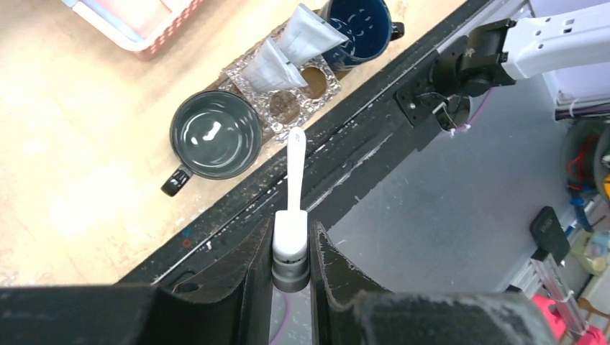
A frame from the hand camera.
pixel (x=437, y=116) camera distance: 56 centimeters.
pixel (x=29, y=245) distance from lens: 35 centimeters.
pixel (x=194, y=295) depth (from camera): 6 centimeters.
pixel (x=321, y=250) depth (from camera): 10 centimeters.
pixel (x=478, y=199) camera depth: 61 centimeters.
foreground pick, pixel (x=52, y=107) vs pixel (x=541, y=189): Pixel (x=52, y=107).
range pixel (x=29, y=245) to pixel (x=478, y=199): 70 centimeters.
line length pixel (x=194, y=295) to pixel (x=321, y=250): 5 centimeters.
